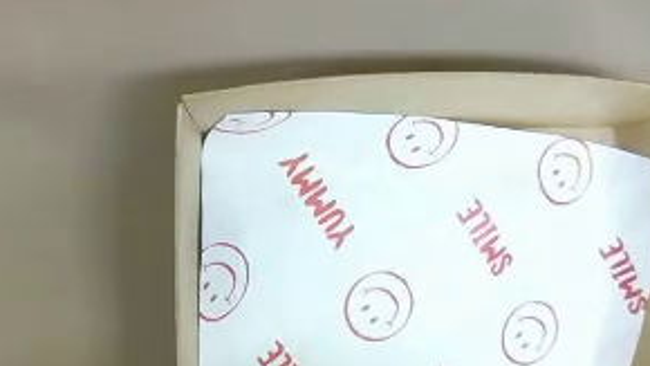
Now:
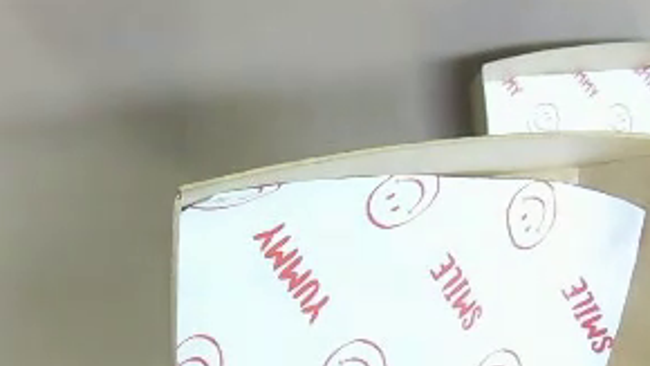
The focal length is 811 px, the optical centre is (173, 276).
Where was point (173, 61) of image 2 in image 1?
[434, 18]
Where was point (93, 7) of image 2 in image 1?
out of view
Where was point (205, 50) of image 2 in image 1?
[483, 8]
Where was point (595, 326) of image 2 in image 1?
moved
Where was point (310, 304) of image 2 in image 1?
moved
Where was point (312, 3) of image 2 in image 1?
out of view
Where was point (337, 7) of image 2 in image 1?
out of view
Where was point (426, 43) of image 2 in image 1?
out of view
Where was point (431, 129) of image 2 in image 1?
out of view
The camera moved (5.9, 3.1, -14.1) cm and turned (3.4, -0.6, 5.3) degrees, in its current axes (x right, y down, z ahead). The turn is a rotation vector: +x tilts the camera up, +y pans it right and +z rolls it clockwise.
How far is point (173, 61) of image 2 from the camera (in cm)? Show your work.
In image 1: (434, 18)
Lens distortion: too large to triangulate
Depth ≈ 32.6 cm
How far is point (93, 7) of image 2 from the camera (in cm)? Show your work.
In image 1: out of view, so can't triangulate
Depth ≈ 32.0 cm
